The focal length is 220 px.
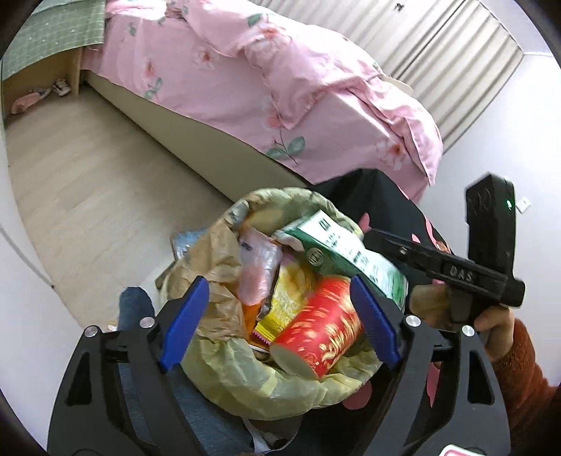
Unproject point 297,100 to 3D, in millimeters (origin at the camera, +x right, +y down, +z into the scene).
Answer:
(47, -291, 449)

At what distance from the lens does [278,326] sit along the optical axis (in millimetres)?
162

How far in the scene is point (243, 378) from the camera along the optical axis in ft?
0.358

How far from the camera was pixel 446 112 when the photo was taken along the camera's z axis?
147.5 centimetres

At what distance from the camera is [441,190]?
150.1cm

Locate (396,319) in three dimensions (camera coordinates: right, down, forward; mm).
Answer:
(47, 37, 69)

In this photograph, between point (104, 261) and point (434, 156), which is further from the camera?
point (104, 261)

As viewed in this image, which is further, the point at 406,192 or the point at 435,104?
the point at 435,104

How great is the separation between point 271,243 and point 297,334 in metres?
0.090

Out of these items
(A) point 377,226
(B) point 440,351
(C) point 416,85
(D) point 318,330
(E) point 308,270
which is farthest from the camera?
(C) point 416,85

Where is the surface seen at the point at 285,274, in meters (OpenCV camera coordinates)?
(0.007, 0.047, 0.195)

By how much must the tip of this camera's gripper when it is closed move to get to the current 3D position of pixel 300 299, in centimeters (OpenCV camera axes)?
(2.1, 3.4, 5.8)

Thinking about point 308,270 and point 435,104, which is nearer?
point 308,270

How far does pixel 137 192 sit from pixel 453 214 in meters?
1.904

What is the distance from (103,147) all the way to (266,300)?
987 mm

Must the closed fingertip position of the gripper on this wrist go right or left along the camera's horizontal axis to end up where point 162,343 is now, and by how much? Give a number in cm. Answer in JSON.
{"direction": "left", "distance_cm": 4.1}

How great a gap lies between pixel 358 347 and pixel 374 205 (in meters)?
0.272

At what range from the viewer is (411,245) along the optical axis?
0.151 m

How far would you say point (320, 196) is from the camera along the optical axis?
26.3 centimetres

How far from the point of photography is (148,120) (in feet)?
2.396

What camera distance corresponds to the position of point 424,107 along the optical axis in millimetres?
1571

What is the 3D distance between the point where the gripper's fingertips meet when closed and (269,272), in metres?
0.059

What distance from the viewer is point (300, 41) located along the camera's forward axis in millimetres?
350

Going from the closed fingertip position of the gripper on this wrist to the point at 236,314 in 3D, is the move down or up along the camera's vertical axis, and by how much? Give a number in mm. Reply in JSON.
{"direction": "down", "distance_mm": 25}

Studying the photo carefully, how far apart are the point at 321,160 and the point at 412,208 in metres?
0.277

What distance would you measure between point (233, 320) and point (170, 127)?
829 millimetres

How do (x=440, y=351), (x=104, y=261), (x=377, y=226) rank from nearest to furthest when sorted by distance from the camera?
(x=440, y=351) → (x=377, y=226) → (x=104, y=261)
